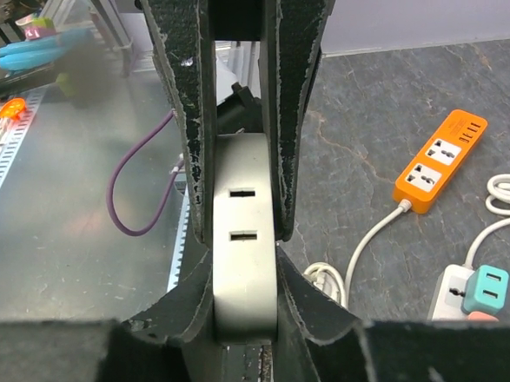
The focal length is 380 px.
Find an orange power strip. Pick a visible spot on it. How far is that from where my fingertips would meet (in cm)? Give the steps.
Where the fingertips would meet: at (248, 252), depth ≈ 14.9 cm
Orange power strip: at (422, 180), depth ≈ 47.0 cm
Ahead = object depth - fingertip depth = 47.0 - 14.9 = 32.1 cm
Right of the fingertips ≈ 21.7 cm
Down from the fingertips ≈ -5.4 cm
Straight-line distance = √(ahead² + right² + down²) = √(32.1² + 21.7² + (-5.4)²) = 39.1 cm
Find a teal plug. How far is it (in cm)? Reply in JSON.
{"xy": [486, 286], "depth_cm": 35.0}
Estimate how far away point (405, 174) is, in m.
0.479
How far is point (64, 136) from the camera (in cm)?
67.3
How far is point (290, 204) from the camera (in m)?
0.107
